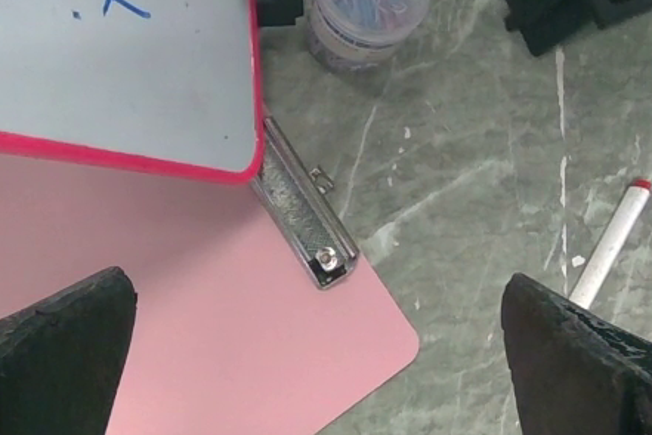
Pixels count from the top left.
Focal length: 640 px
After a top-bottom mirror of this image, would the white marker located at (632, 203) sit in the right or left half?
=> right
Where should a robot be, right or left of the white marker located at (632, 203), to push it away from the side edge of the picture it's nearest?
=> right
